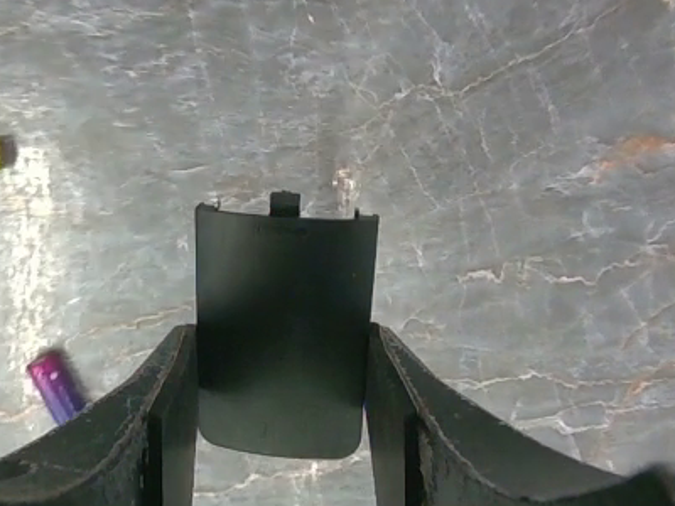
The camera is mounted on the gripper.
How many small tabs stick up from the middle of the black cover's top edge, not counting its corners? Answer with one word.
One
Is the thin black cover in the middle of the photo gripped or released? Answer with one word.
Gripped
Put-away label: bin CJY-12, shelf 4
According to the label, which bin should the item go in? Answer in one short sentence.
The item should go in bin CJY-12.
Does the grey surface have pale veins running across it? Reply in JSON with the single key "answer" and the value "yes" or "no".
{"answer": "yes"}
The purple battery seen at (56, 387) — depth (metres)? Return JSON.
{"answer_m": 0.221}
